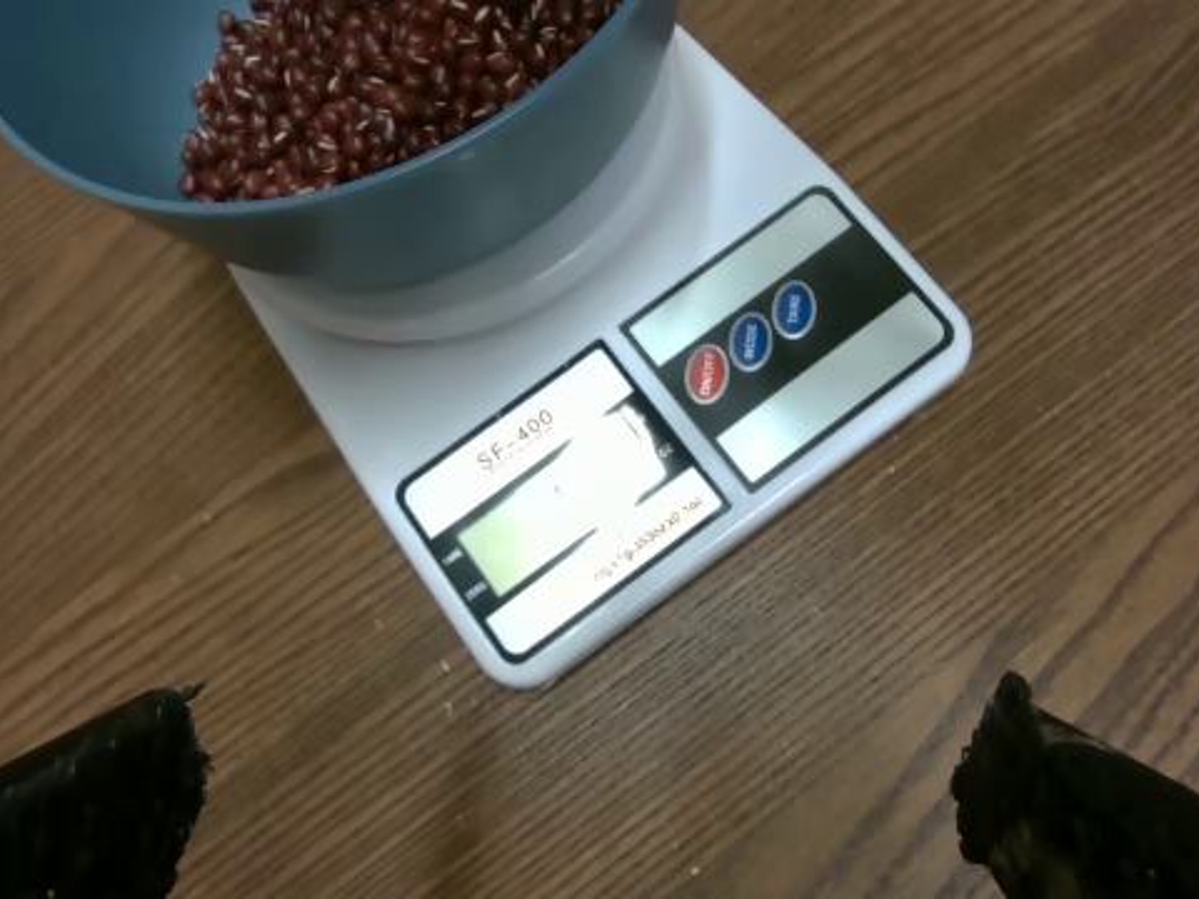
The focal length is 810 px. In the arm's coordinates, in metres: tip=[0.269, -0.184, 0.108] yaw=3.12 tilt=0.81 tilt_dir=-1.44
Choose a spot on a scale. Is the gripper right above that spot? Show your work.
Scale: pixel (620, 388)
Going straight down, the gripper lands at: (665, 740)
Error right in the picture ~ -0.008 m
Error up in the picture ~ 0.086 m
Picture right, in the arm's axes = (cos(yaw), sin(yaw)) = (cos(3.12), sin(3.12)) = (-1.000, 0.022)
Picture up, in the arm's axes = (-sin(yaw), cos(yaw)) = (-0.022, -1.000)
Move = error right * picture right + error up * picture up = -0.008 * (-1.000, 0.022) + 0.086 * (-0.022, -1.000) = (0.006, -0.086) m
Goal = tip + move = (0.269, -0.184) + (0.006, -0.086) = (0.275, -0.270) m
Length of the move = sqrt(0.006**2 + (-0.086)**2) = 0.086 m
Lined up (within 0.02 m)? 0.086 >= 0.02, so no
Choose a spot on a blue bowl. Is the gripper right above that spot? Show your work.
Blue bowl: pixel (81, 66)
Going straight down, the gripper lands at: (665, 740)
Error right in the picture ~ -0.134 m
Error up in the picture ~ 0.155 m
Picture right, in the arm's axes = (cos(yaw), sin(yaw)) = (cos(3.12), sin(3.12)) = (-1.000, 0.022)
Picture up, in the arm's axes = (-sin(yaw), cos(yaw)) = (-0.022, -1.000)
Move = error right * picture right + error up * picture up = -0.134 * (-1.000, 0.022) + 0.155 * (-0.022, -1.000) = (0.131, -0.158) m
Goal = tip + move = (0.269, -0.184) + (0.131, -0.158) = (0.400, -0.342) m
Length of the move = sqrt(0.131**2 + (-0.158)**2) = 0.205 m
Lined up (within 0.02 m)? 0.205 >= 0.02, so no
